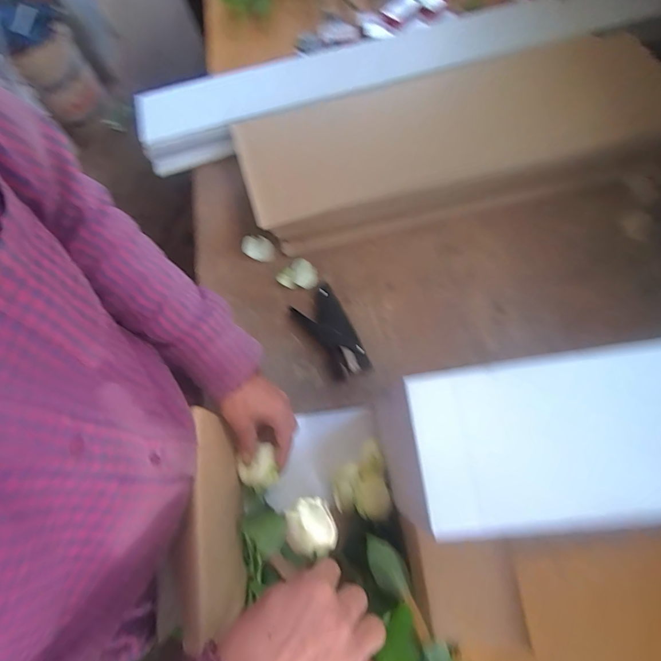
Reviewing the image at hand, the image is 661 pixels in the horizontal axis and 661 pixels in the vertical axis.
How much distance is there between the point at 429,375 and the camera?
321 mm

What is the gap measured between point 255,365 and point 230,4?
30.37 inches

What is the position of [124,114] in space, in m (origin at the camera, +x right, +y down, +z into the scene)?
(-0.862, -0.903, 1.614)

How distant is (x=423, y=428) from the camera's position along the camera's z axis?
0.32 meters

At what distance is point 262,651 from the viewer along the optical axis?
9.63 inches

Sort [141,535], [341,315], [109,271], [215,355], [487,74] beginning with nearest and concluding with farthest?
1. [141,535]
2. [109,271]
3. [215,355]
4. [341,315]
5. [487,74]

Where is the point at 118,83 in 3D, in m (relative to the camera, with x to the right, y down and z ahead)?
(-0.885, -1.033, 1.612)

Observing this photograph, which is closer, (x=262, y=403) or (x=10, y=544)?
(x=10, y=544)

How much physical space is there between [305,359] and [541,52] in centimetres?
65.7

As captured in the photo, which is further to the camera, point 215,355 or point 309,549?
point 215,355

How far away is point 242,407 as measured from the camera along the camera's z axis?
44.4 cm

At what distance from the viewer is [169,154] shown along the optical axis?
0.69m

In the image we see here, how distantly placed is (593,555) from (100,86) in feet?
6.80

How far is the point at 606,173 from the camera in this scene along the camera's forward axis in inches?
24.87

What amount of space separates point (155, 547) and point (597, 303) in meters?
0.64

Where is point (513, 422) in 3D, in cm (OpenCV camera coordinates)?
(14.4, 7.2, 30.3)

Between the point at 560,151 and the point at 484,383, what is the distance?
50.2 centimetres

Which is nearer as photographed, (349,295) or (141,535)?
(141,535)

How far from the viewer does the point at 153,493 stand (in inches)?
11.71

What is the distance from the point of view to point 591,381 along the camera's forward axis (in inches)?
11.85

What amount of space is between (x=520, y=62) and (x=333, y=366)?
0.60 metres

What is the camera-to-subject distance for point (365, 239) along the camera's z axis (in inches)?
24.88

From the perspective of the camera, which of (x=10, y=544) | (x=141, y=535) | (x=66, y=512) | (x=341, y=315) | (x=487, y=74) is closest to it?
(x=10, y=544)
